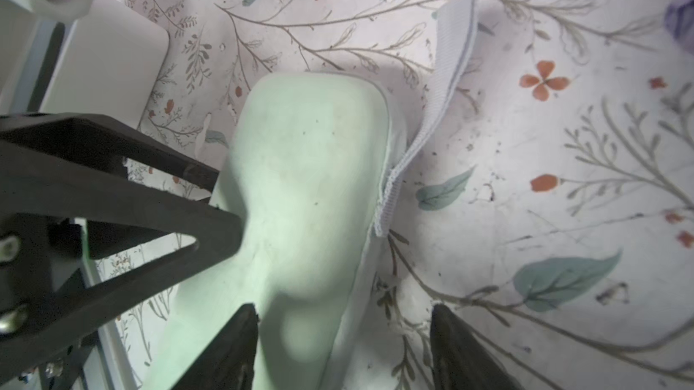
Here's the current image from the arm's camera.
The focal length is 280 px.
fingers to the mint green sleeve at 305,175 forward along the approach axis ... 1.2 inches
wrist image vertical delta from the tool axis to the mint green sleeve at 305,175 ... up: 1.4 inches
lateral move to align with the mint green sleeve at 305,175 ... left: 0.6 inches
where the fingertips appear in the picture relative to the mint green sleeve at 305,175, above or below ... below
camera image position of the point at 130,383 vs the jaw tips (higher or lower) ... lower
